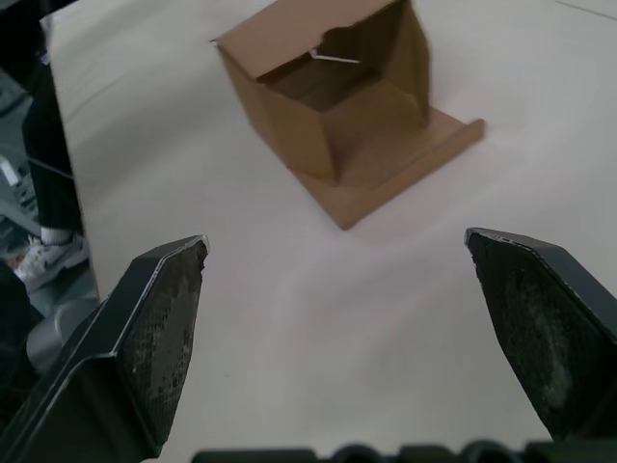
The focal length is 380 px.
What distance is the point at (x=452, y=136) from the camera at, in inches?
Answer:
8.1
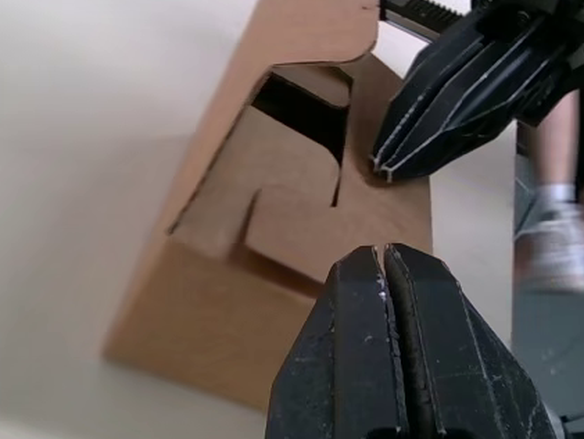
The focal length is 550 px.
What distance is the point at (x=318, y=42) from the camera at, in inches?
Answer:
4.8
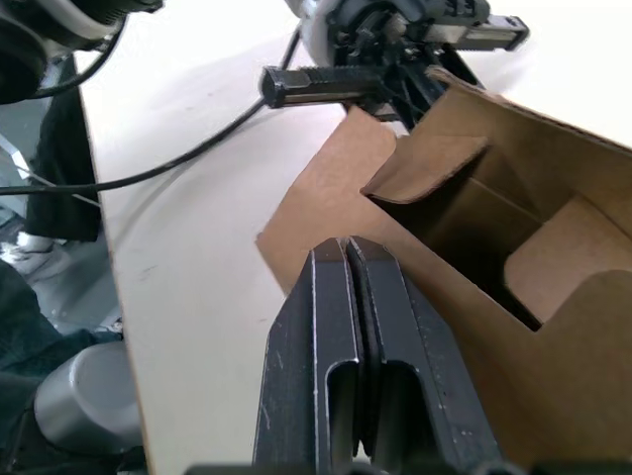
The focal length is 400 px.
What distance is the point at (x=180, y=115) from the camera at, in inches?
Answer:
11.3
